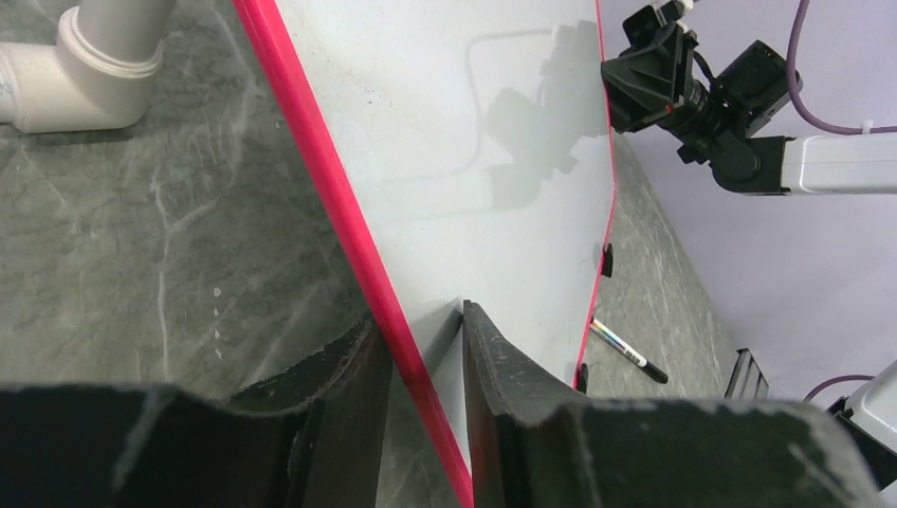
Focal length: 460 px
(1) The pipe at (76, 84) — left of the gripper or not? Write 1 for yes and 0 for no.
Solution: 1
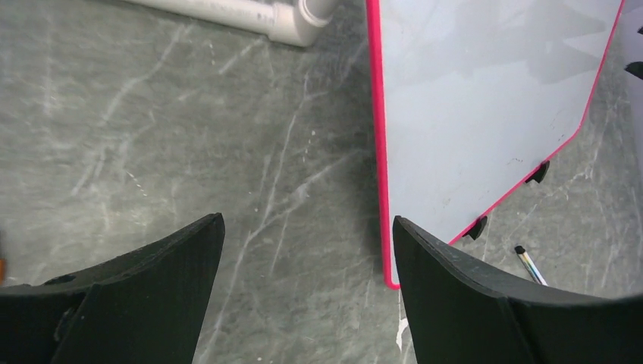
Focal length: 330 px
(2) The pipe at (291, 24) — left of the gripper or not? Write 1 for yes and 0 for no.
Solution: 1
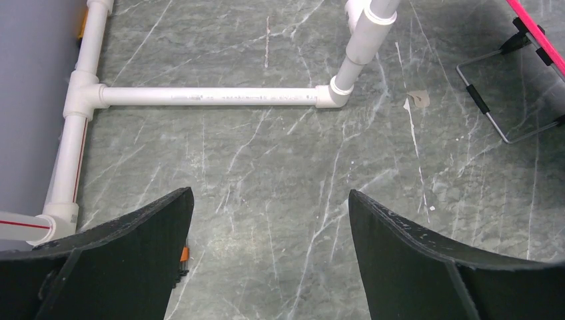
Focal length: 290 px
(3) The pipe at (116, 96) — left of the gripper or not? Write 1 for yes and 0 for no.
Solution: 1
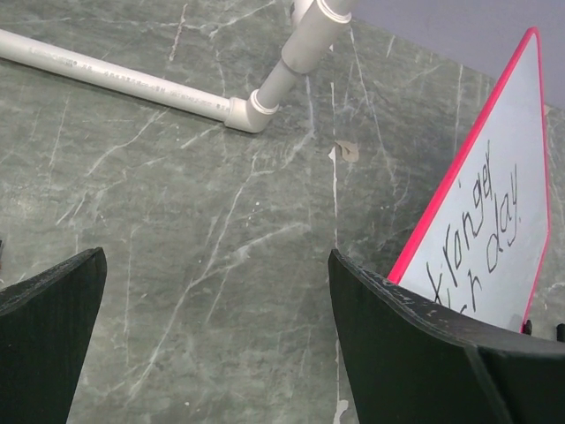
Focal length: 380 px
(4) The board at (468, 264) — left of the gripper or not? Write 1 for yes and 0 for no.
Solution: 0
